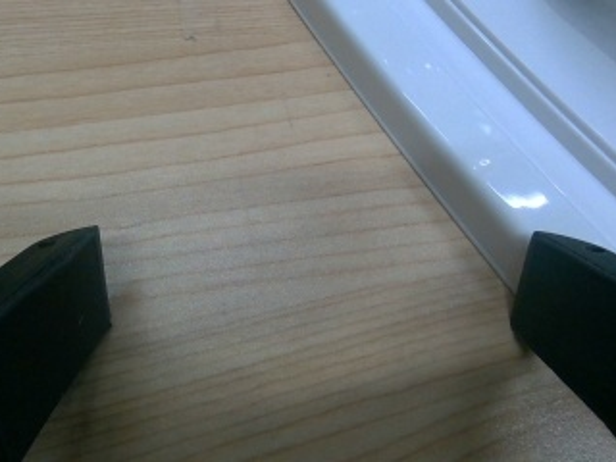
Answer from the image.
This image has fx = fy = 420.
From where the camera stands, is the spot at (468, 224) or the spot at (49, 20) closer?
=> the spot at (468, 224)
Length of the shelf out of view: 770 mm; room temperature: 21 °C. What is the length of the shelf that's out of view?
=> 770 mm
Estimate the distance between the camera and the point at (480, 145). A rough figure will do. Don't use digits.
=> eleven centimetres
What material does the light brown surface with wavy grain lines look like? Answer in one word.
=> Wood
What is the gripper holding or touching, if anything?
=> It isn't holding anything.
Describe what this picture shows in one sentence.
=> A close view of a light wood-grain surface with part of a glossy white object at the upper right and two dark gripper fingers at the lower left and right edges.
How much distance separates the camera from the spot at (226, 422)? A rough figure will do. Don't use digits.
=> nine centimetres
